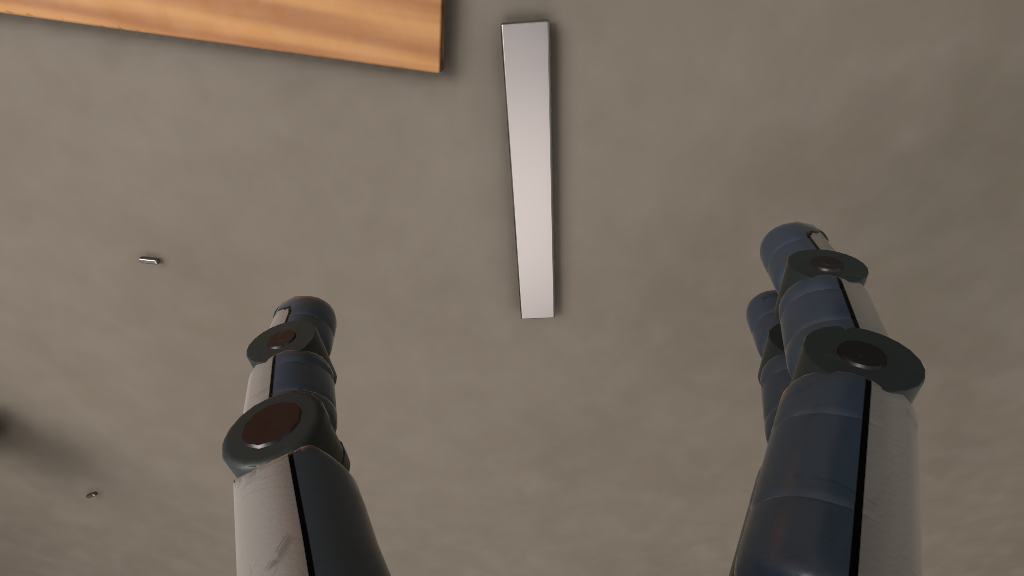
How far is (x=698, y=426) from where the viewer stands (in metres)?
0.549

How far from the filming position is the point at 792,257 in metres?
0.091

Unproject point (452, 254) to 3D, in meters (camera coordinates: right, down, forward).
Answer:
(-0.058, -0.032, 0.424)

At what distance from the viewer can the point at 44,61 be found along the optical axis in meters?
0.340

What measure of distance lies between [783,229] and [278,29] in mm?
352

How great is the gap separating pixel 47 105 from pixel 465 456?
54.5cm

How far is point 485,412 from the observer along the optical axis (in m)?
0.543

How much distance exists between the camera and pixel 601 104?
34.8 cm

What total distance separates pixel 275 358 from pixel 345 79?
315 millimetres

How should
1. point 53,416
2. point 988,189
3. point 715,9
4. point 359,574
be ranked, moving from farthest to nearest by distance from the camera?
point 53,416 → point 988,189 → point 715,9 → point 359,574

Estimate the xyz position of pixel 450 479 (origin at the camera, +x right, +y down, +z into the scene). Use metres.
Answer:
(-0.087, 0.271, 0.619)

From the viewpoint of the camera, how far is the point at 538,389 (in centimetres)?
52.0

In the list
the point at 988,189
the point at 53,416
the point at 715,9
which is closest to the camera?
the point at 715,9

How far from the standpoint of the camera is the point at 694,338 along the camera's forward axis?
474 millimetres

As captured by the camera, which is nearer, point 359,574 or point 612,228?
point 359,574

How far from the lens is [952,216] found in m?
0.393

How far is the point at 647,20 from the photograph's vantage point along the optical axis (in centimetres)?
31.7

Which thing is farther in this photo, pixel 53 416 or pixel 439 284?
pixel 53 416

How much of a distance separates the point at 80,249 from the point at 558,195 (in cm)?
46.9

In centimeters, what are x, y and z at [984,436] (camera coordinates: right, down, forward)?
(59.2, 18.6, 54.8)

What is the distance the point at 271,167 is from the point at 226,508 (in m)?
0.576

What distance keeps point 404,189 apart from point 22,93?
30.9 centimetres

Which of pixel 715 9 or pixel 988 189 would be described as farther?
pixel 988 189
